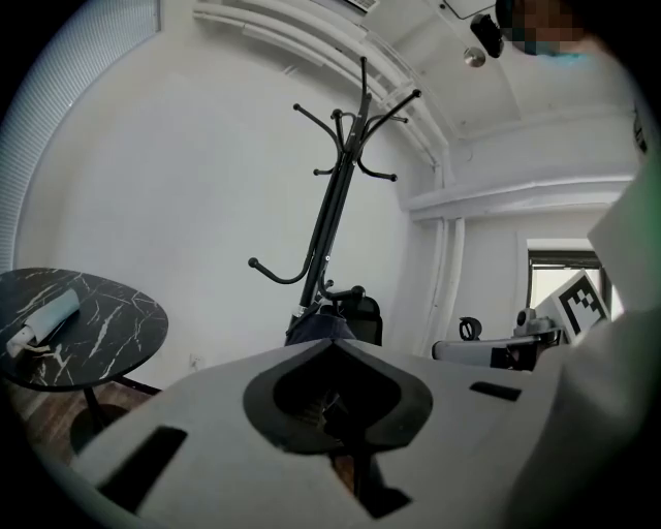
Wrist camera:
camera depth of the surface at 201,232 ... 0.67 m
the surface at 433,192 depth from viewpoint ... 1.26 m
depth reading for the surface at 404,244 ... 1.54 m
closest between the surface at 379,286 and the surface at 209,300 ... The surface at 209,300
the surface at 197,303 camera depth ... 0.66 m
